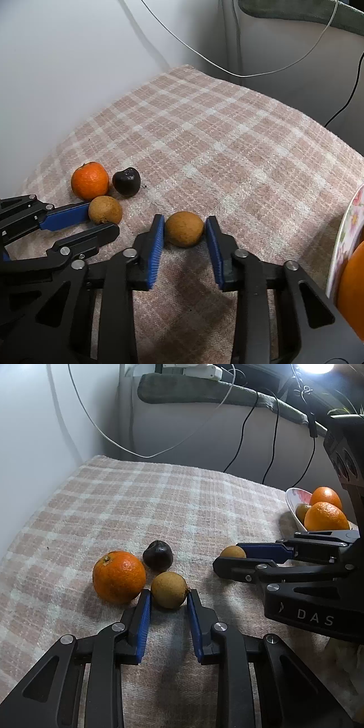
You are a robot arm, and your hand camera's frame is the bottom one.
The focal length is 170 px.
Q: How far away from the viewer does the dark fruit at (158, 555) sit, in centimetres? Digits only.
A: 13.4
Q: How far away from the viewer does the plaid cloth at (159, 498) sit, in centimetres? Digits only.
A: 20.9
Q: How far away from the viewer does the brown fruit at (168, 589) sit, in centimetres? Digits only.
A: 10.7
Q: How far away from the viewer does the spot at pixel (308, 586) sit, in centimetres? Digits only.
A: 6.8
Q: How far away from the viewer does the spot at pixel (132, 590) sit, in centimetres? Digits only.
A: 10.7
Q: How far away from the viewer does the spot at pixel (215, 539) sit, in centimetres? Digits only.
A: 17.6
